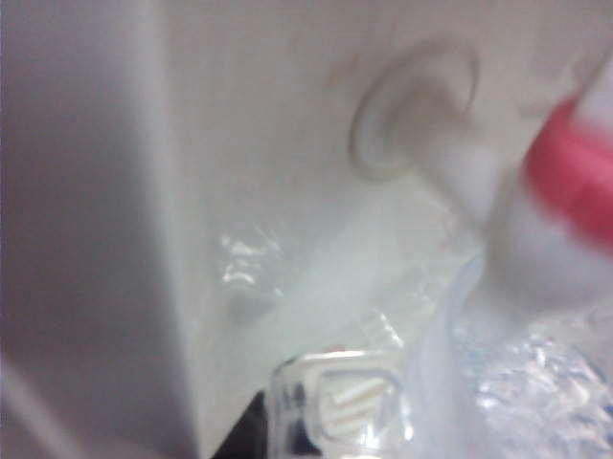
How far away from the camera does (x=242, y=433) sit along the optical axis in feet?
0.270
